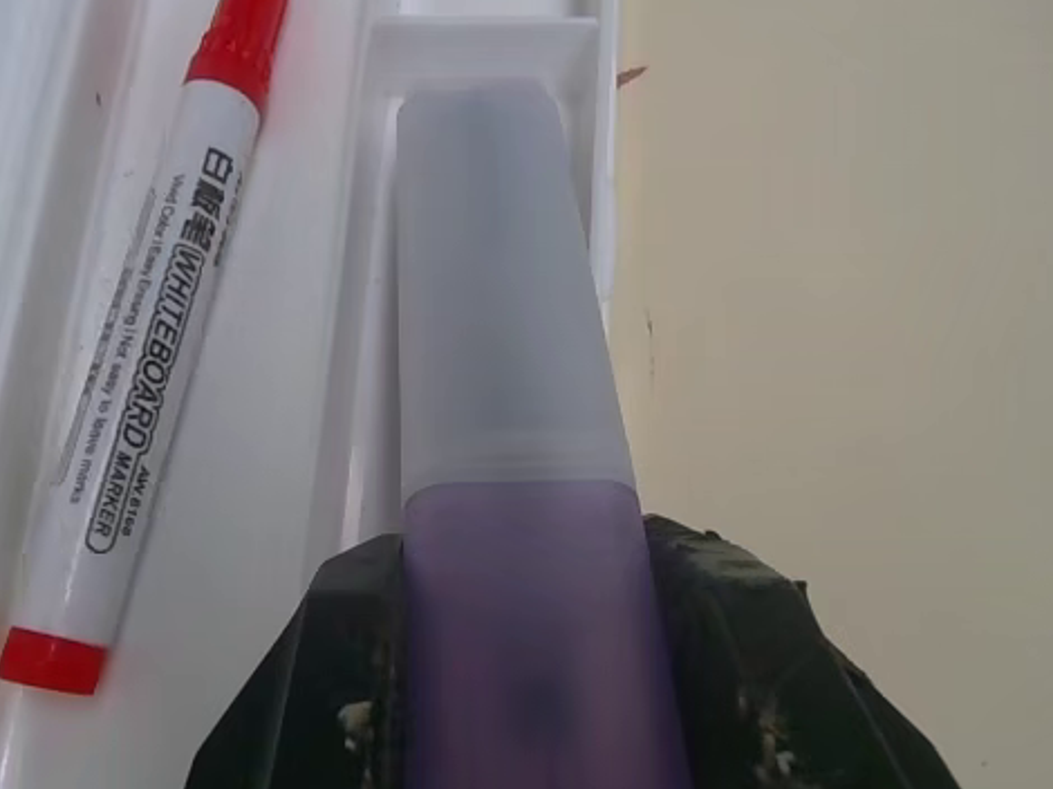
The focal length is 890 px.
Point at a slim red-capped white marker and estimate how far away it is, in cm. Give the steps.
Position in the image: (90, 525)
Edges: (112, 303), (202, 330)
Size in the image = sqrt((202 - 112)^2 + (330 - 303)^2) = 94 px
Physical size: about 1.4 cm
Distance = focal length * physical size / size in the image = 890 * 1.4 / 94 = 13.3 cm
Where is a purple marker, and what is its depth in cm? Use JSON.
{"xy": [545, 729], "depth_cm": 7.9}
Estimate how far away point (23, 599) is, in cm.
13.0
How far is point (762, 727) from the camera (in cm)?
6.3
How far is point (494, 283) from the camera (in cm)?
10.8
